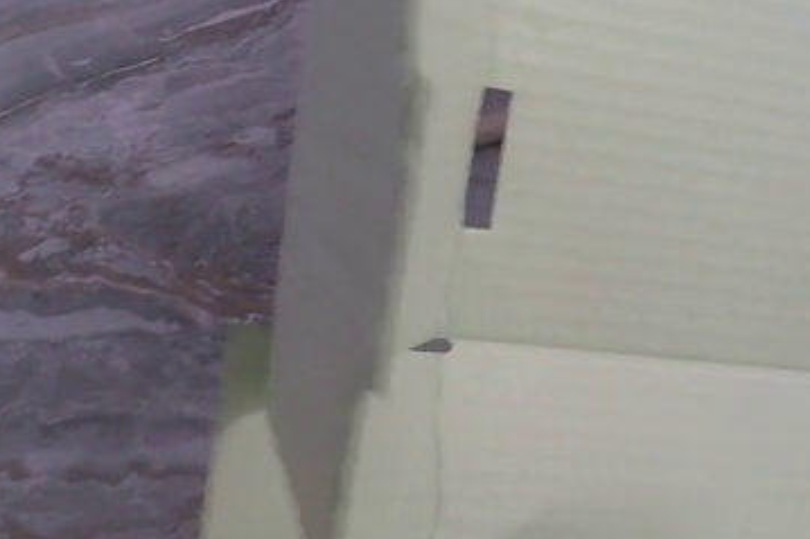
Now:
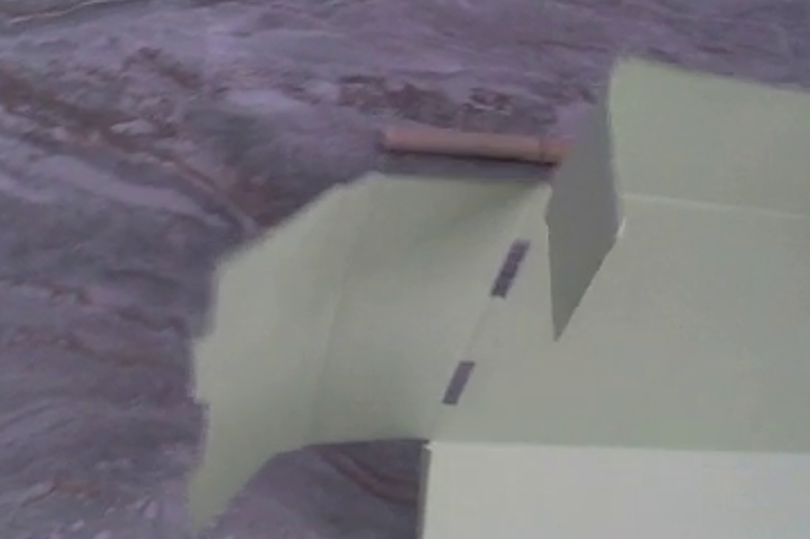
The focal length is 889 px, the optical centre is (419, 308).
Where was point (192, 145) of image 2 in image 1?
[117, 248]
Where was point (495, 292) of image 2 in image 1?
moved
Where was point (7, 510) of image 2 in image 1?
out of view
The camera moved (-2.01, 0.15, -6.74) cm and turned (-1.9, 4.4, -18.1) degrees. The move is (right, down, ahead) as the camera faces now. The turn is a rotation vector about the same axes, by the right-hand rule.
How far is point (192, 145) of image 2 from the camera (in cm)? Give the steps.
Same point in image 1: (117, 248)
Lens distortion: small
Corrected for the turn = (117, 248) rotated by (1.9, -4.4, 18.1) degrees = (78, 112)
Disparity in x = 78 - 192 = -114 px
Pixels from centre = 78 - 419 = -341 px
Depth = (focal length * move right - pixels from centre * move ahead) / disparity = (889 * (-2.01) - (-341) * (-6.74)) / (-114) = (-1786.89 - 2298.34) / (-114) = -4085.23 / (-114) = 35.8 cm
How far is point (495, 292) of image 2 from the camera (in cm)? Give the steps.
Same point in image 1: it moved, so can't triangulate
Depth: about 21.9 cm
